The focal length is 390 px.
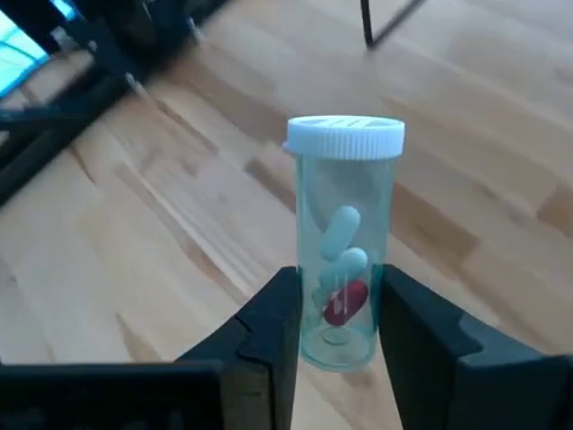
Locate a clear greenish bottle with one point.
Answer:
(337, 244)

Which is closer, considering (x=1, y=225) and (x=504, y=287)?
(x=504, y=287)

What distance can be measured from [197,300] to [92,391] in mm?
348

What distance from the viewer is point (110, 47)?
1.617 feet

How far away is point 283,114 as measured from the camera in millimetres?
432

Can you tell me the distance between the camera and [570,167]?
32.1 centimetres

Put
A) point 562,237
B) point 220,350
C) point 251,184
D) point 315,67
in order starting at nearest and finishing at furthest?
point 220,350 → point 562,237 → point 251,184 → point 315,67

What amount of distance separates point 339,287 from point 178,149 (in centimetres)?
39.6

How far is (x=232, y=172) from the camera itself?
16.56 inches

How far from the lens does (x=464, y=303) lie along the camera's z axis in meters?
0.303

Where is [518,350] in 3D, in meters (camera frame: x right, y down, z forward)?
(0.037, 0.022, 0.059)

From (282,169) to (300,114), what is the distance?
7.0cm

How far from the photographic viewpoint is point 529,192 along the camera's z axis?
32.3 cm

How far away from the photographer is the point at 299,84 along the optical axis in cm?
44.4

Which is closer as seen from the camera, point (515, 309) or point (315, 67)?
point (515, 309)

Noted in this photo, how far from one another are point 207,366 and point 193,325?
346 mm

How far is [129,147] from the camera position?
0.480 meters

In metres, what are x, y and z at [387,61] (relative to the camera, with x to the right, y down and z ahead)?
(0.112, -0.170, 0.422)
